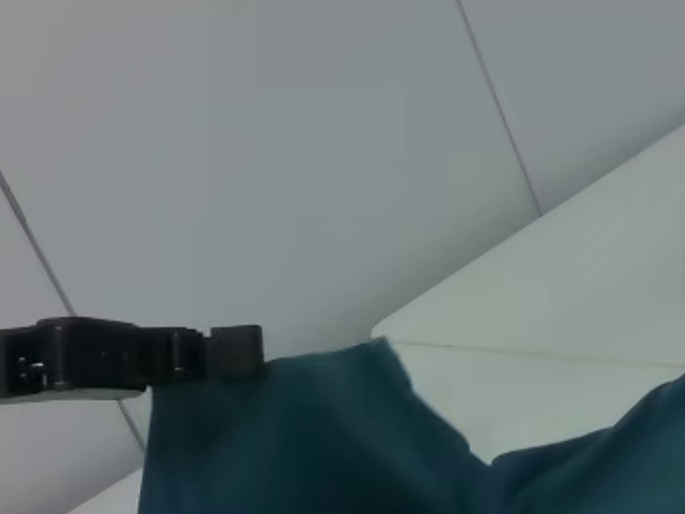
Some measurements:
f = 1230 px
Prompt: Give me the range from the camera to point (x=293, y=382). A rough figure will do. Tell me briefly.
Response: Somewhere near 20 inches.

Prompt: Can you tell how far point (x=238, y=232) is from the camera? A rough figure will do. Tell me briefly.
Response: Roughly 37 inches.

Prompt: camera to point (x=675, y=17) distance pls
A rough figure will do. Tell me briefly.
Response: 44 inches, roughly.

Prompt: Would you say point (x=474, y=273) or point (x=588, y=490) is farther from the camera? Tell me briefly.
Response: Farther: point (x=474, y=273)

